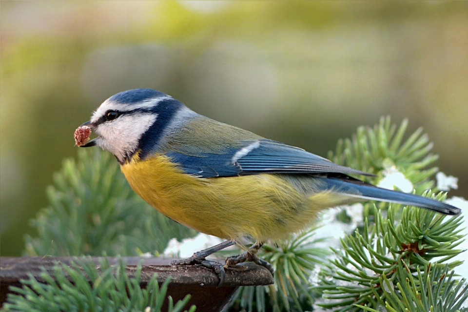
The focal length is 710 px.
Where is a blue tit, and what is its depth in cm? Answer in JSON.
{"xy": [225, 173], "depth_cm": 21.7}
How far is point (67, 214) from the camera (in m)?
0.25
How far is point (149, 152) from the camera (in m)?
0.22
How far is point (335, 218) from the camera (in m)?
0.23
